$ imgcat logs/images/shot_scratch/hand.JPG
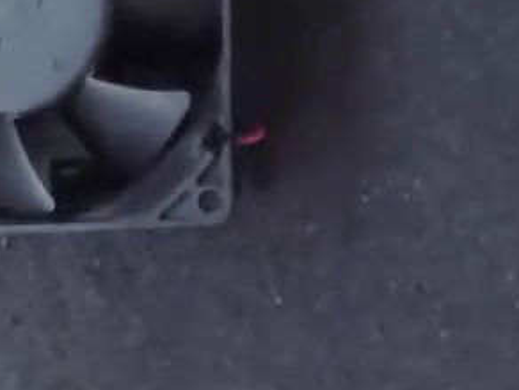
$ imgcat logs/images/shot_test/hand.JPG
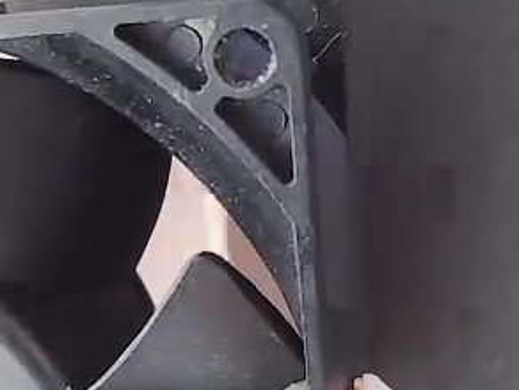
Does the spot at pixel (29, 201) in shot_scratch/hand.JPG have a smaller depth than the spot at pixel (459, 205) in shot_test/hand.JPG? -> Yes
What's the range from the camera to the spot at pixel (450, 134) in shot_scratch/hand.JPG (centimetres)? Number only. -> 22
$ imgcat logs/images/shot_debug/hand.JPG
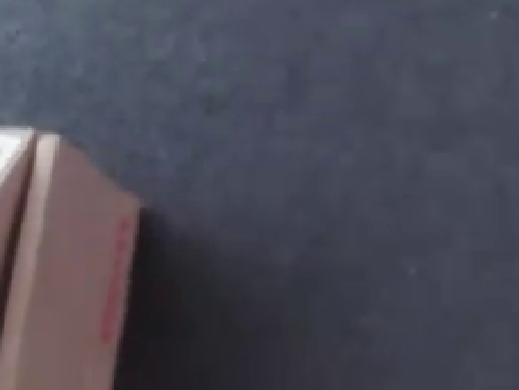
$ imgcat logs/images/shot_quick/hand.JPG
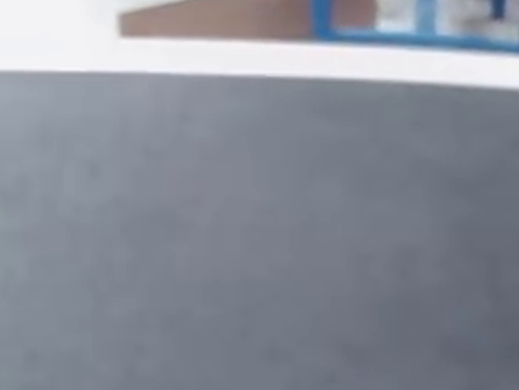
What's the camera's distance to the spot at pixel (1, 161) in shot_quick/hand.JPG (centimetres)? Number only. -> 78
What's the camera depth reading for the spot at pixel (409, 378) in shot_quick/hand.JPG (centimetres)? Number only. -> 50
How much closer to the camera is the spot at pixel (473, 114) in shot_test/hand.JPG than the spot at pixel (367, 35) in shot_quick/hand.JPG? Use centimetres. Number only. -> 296
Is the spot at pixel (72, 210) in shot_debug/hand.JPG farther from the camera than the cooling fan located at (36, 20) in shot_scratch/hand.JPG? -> Yes
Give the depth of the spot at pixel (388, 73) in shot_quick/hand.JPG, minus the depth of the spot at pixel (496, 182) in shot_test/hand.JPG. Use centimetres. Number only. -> 63
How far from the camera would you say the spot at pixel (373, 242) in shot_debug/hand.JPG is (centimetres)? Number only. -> 34
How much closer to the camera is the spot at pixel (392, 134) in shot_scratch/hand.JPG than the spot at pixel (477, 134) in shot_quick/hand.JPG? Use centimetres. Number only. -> 61
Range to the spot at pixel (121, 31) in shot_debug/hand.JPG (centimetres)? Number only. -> 38
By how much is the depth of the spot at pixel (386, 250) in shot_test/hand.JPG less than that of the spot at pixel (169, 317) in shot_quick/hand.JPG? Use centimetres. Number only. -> 17
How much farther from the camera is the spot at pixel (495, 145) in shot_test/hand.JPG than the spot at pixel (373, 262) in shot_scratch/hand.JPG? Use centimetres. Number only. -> 15
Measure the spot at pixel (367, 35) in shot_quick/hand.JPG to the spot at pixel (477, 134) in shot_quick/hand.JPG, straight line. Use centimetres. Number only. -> 256
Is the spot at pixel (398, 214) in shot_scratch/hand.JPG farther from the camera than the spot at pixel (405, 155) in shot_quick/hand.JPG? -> No
